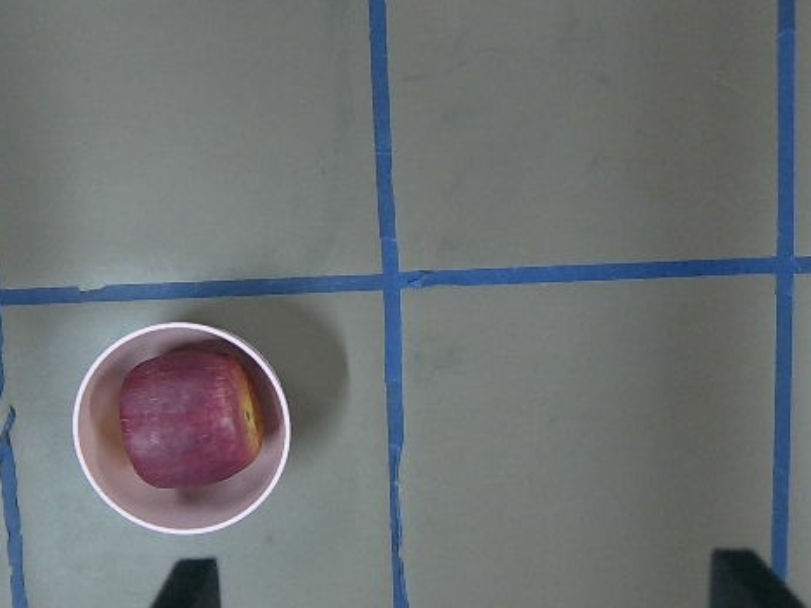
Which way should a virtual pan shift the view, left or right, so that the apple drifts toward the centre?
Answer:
left
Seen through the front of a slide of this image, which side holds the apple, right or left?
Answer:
left
